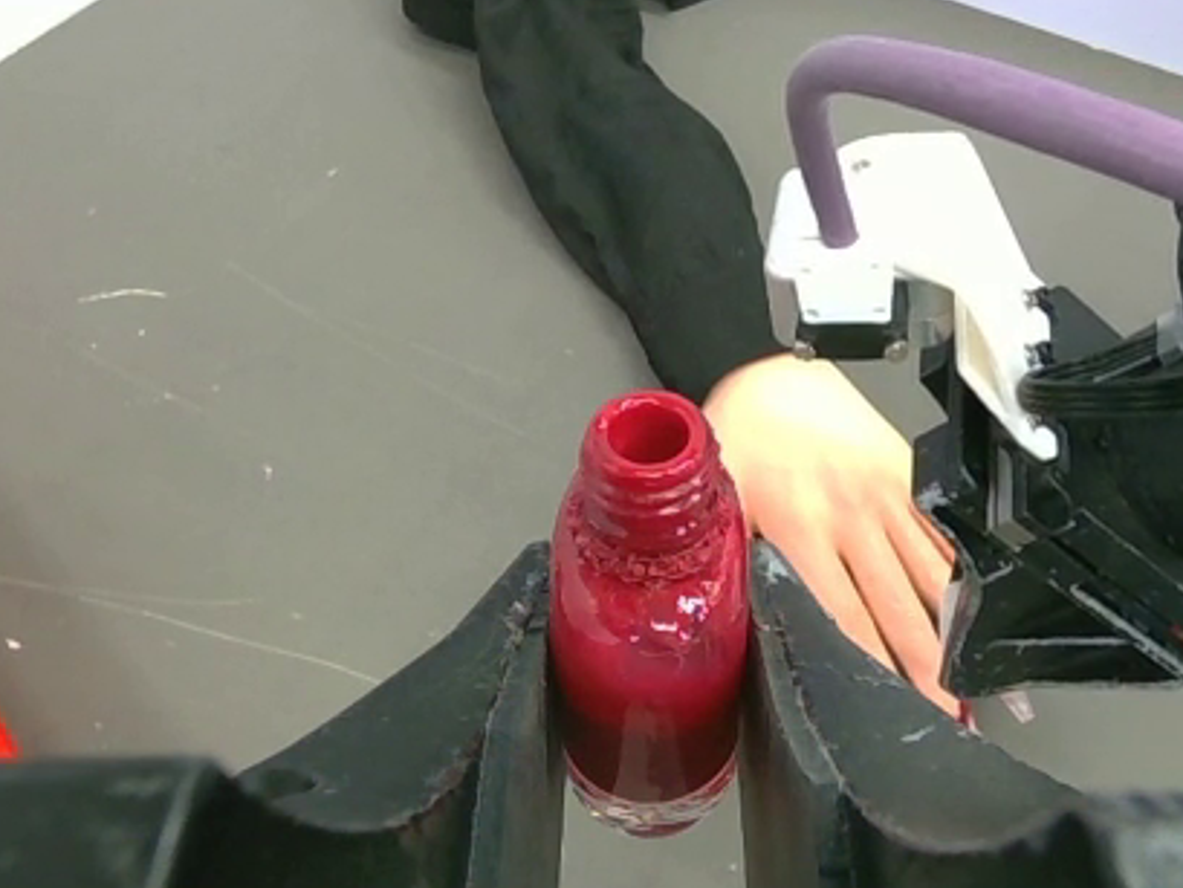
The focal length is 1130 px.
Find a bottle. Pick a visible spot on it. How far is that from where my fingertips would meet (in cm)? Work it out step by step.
Where the fingertips would meet: pixel (652, 570), depth ~ 14.9 cm
Bottle: pixel (652, 608), depth ~ 10.2 cm
Forward = object depth - fingertip depth = 10.2 - 14.9 = -4.7 cm
Right of the fingertips ~ 0.0 cm
Down from the fingertips ~ -0.3 cm
Distance = sqrt(forward**2 + right**2 + down**2) = sqrt((-4.7)**2 + 0.0**2 + (-0.3)**2) = 4.7 cm
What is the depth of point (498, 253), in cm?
55.0
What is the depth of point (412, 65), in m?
0.643
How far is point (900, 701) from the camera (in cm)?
9.5
